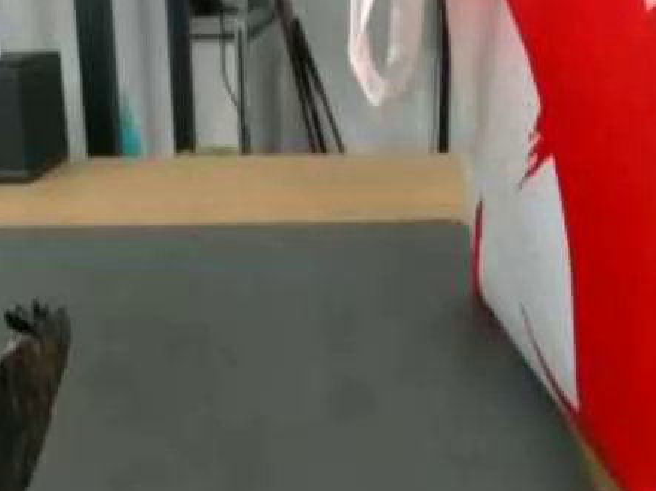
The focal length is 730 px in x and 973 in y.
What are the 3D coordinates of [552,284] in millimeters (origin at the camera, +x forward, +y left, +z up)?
(305, -94, -13)

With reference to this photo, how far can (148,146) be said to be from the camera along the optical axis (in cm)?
157.5

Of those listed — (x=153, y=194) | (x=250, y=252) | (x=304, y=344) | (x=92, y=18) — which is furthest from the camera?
(x=92, y=18)

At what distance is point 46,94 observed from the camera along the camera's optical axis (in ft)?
2.675

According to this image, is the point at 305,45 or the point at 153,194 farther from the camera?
the point at 305,45

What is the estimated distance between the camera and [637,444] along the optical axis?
0.261 metres

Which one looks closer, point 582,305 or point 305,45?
point 582,305

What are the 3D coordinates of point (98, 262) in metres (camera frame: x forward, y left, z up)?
(0.558, 0.178, -0.011)

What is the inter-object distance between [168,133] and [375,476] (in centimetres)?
135.5

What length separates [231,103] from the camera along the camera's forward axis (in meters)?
2.074

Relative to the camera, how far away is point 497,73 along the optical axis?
320mm

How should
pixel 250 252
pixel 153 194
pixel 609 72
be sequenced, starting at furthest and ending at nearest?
pixel 153 194
pixel 250 252
pixel 609 72

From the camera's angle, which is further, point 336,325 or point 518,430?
point 336,325

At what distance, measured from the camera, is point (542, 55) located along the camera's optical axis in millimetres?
280

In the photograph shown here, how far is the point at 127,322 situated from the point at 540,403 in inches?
10.26

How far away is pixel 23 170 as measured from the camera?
77.1 cm

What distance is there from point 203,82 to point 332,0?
46.27 inches

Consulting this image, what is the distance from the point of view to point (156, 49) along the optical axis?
5.099 ft

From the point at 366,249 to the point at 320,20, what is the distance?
253.3cm

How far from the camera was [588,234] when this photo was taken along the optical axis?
0.889ft

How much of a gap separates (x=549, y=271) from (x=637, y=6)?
9.9 cm

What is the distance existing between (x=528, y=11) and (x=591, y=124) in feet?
0.157

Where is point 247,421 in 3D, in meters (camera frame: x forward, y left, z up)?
(0.365, 0.041, -0.068)
